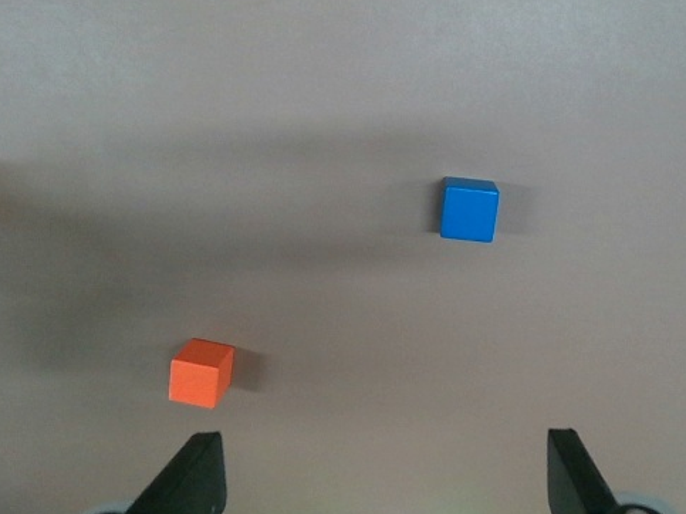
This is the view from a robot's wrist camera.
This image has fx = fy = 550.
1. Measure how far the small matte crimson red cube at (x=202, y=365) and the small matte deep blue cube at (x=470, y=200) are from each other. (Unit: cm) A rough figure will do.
32
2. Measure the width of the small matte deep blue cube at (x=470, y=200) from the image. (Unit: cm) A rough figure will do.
5
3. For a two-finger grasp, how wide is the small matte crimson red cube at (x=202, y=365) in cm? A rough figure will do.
6
